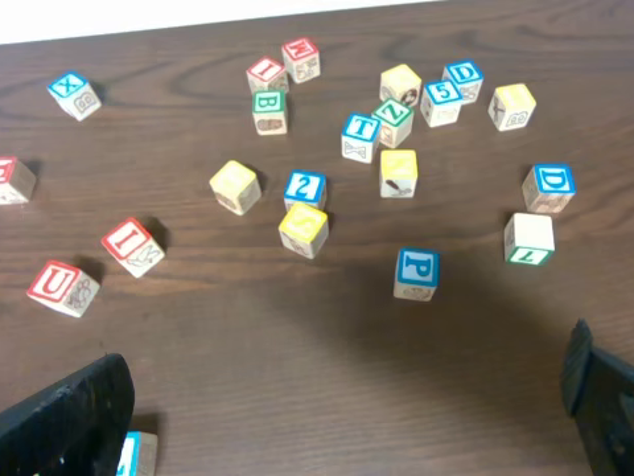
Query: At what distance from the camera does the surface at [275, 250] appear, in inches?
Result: About 14.4in from the camera.
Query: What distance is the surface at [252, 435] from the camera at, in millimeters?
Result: I'd estimate 298mm.
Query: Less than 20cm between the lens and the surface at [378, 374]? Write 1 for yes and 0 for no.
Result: 0
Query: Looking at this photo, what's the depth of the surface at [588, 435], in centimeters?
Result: I'd estimate 8.4cm.
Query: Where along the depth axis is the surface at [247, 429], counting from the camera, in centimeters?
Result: Looks like 30.0cm.
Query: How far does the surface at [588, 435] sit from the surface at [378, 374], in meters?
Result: 0.235m
